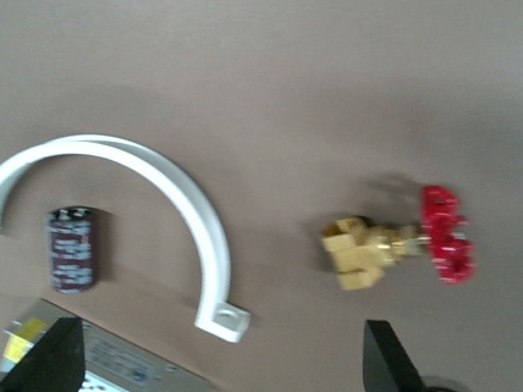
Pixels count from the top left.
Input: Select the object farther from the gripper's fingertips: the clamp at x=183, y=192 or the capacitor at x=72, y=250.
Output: capacitor
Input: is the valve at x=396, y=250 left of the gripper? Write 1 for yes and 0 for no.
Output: 0
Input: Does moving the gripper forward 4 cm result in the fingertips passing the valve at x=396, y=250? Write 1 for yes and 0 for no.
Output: 0
